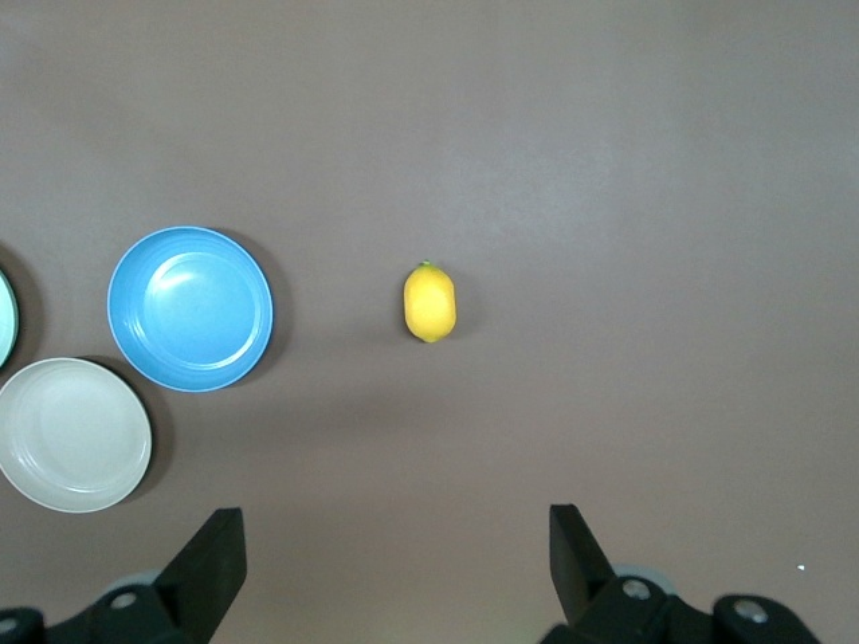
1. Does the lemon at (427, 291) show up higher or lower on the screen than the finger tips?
higher
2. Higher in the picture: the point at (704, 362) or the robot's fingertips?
the point at (704, 362)
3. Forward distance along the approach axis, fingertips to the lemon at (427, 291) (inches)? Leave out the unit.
16.4
